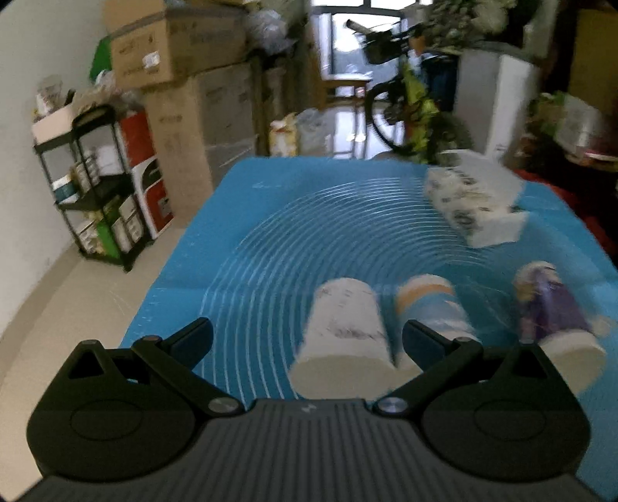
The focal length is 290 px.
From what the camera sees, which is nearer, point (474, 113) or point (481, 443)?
point (481, 443)

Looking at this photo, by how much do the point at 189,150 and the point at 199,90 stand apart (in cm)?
21.3

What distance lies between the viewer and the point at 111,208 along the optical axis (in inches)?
32.90

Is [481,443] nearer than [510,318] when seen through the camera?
Yes

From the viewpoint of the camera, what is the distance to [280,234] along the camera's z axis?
1.096ft

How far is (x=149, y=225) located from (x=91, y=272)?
327 mm

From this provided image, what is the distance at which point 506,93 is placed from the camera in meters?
1.004

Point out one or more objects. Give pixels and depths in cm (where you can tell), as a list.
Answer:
- blue mat (270, 216): 36.4 cm
- white cup (344, 328): 16.2 cm
- black shelf (101, 189): 81.1 cm
- purple cup (552, 309): 15.8 cm
- bicycle (406, 100)

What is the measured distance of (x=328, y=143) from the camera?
1.922 m

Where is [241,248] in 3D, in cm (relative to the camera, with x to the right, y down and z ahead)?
(-7.7, -0.4, 31.7)

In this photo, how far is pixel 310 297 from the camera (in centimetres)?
26.0

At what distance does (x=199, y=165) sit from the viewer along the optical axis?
35.63 inches

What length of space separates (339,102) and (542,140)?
6.140ft

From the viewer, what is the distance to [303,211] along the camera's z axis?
371 millimetres

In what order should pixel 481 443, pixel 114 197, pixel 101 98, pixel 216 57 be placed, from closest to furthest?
pixel 481 443 < pixel 101 98 < pixel 216 57 < pixel 114 197

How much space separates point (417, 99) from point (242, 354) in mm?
1163

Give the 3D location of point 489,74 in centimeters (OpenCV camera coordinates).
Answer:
(92.0, -91.1, 105.4)

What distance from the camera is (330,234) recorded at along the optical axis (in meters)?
0.332
